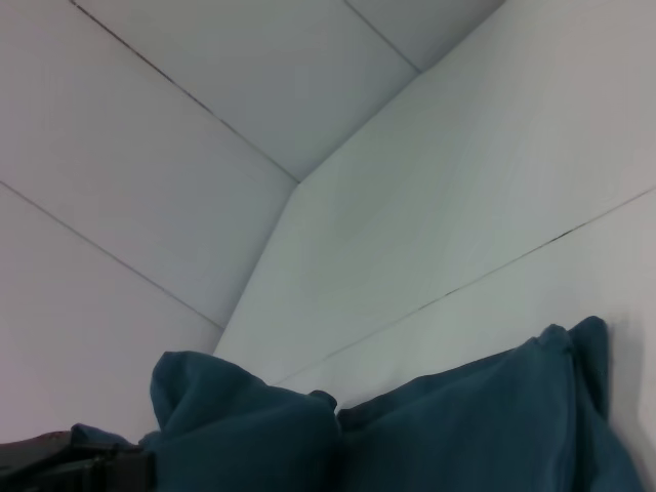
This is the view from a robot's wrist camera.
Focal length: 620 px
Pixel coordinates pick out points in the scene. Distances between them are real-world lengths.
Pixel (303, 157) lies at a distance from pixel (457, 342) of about 85.8 centimetres.
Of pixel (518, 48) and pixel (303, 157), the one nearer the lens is pixel (518, 48).
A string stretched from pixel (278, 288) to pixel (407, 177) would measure 30.0 centimetres.
